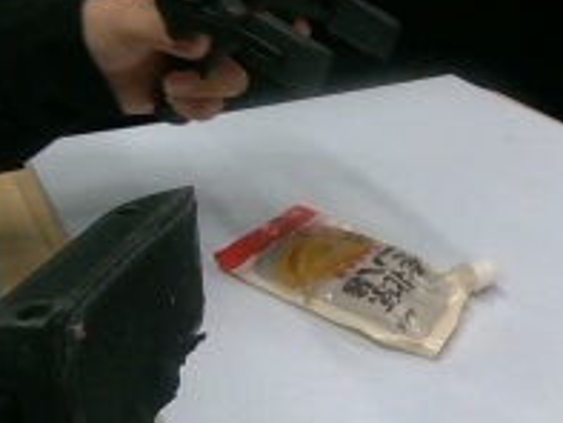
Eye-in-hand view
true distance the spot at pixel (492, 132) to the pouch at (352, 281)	32.4 cm
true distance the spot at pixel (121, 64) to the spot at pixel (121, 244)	30.7 cm
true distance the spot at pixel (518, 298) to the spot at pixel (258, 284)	17.0 cm
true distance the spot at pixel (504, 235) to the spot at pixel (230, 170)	23.9 cm
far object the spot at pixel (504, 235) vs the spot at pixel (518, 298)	The spot at pixel (504, 235)
